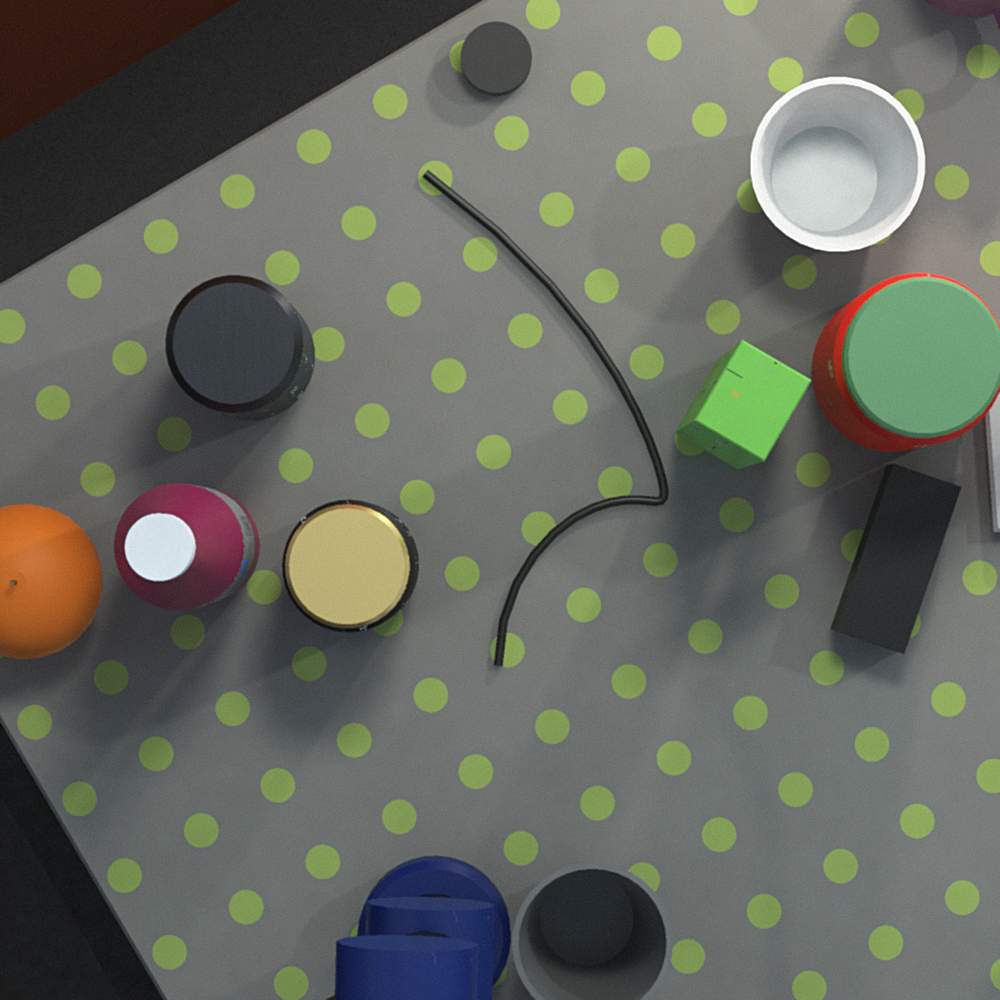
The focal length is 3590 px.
**Question:** How far apart are the cup @ (837, 164) and the bottle @ (186, 546) in real space, point to point in cm?
**Answer:** 43 cm

**Question:** What's the depth to the cup @ (837, 164) in cm?
**Answer:** 183 cm

**Question:** Roughly how far is the block @ (895, 558) from the spot at (615, 922) in the actual scene in cm?
**Answer:** 23 cm

**Question:** Depth comparison between the spot at (95, 935) and the spot at (23, 704): which is farther?
**Answer:** the spot at (95, 935)

**Question:** depth from camera for the bottle @ (186, 546)
[cm]
**Answer:** 160 cm

